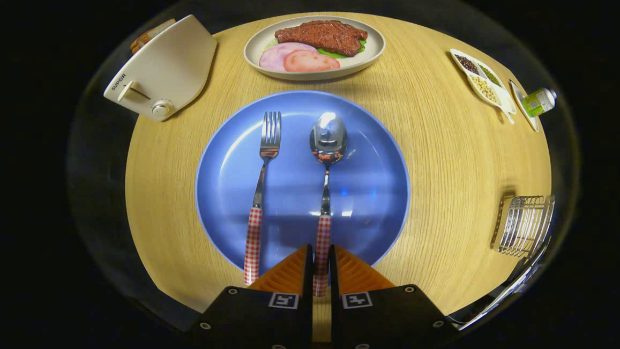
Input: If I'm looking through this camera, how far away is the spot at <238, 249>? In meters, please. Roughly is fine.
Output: 0.17 meters
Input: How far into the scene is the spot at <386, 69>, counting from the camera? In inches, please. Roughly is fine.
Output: 7 inches
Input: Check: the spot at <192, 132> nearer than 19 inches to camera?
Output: Yes
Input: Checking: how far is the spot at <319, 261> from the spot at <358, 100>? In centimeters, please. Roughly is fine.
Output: 20 centimeters
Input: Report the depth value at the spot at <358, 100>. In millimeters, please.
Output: 183 millimeters
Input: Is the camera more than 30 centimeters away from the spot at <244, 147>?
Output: No
